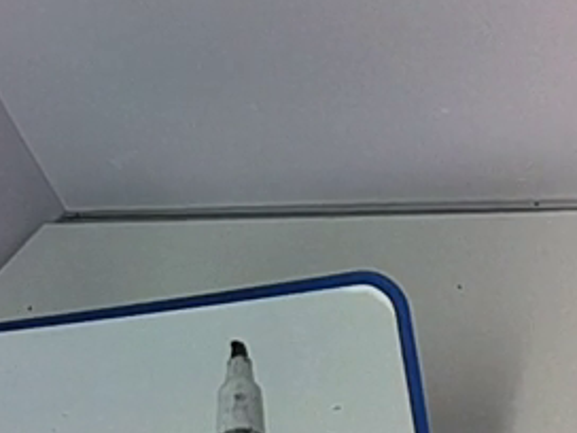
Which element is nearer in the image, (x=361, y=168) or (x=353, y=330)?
(x=353, y=330)

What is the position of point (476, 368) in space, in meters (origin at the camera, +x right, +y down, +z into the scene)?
(0.140, 0.112, 0.524)

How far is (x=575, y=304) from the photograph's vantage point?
1.760ft

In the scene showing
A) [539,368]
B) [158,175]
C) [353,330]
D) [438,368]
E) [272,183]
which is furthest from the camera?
[158,175]

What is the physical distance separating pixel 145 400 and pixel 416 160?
0.427 metres

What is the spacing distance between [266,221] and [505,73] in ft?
1.021

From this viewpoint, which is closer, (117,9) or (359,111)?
(359,111)

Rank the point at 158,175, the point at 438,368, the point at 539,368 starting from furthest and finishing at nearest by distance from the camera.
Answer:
the point at 158,175 → the point at 438,368 → the point at 539,368

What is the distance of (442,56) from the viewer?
633 mm

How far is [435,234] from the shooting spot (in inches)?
26.49

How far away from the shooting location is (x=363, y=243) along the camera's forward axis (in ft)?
2.304

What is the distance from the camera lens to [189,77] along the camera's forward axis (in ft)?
2.569

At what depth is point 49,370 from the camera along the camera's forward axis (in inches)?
15.87

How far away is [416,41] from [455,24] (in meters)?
0.041

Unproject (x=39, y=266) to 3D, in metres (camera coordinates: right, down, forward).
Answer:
(-0.324, 0.065, 0.913)

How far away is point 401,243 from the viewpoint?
68.1 centimetres

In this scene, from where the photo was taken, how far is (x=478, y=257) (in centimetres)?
62.3

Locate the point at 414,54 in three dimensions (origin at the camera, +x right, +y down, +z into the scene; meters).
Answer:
(0.115, -0.146, 0.646)

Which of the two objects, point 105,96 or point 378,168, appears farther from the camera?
point 105,96

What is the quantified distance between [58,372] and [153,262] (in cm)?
41.6

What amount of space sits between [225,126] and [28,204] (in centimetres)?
37.3

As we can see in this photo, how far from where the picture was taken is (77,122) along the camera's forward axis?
0.916 m

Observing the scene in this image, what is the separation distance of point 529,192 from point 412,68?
16.5 cm
